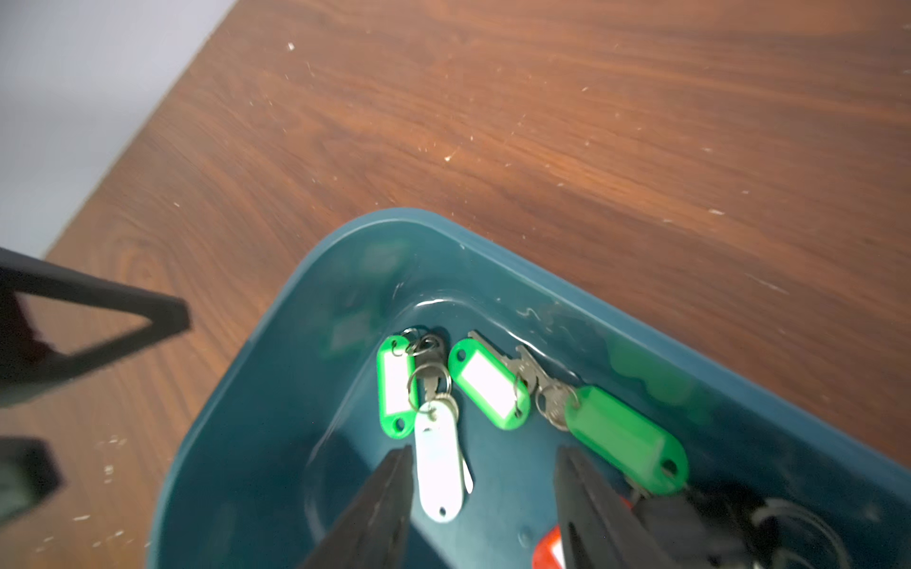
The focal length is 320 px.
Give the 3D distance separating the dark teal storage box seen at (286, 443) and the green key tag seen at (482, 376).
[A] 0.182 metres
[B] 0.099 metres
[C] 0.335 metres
[B] 0.099 metres

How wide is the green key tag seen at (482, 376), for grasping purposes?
0.022 metres

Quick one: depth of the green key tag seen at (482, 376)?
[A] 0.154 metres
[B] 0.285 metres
[A] 0.154 metres

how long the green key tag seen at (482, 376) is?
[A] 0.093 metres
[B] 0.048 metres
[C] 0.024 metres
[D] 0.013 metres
[B] 0.048 metres

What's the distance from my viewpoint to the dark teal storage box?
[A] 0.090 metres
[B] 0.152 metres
[B] 0.152 metres

